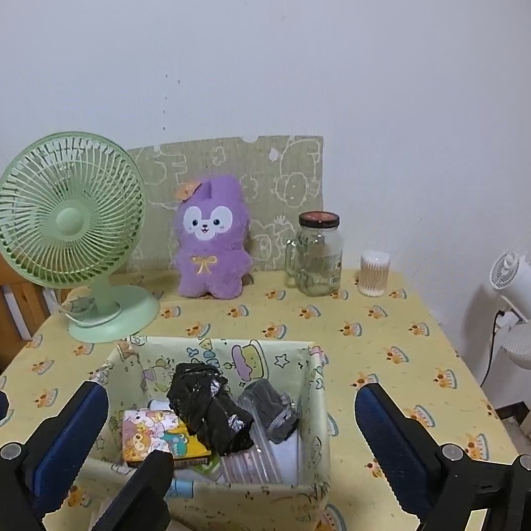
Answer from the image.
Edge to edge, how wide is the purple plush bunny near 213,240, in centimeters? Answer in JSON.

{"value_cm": 12.7}

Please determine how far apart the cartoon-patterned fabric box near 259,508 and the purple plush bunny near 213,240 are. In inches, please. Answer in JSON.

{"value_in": 17.1}

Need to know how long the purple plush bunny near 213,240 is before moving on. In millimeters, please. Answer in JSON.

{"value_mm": 222}

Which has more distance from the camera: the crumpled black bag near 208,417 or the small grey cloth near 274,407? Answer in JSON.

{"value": "small grey cloth"}

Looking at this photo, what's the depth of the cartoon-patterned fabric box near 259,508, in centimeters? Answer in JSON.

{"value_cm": 16.3}

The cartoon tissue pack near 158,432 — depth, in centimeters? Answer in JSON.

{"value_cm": 24.3}

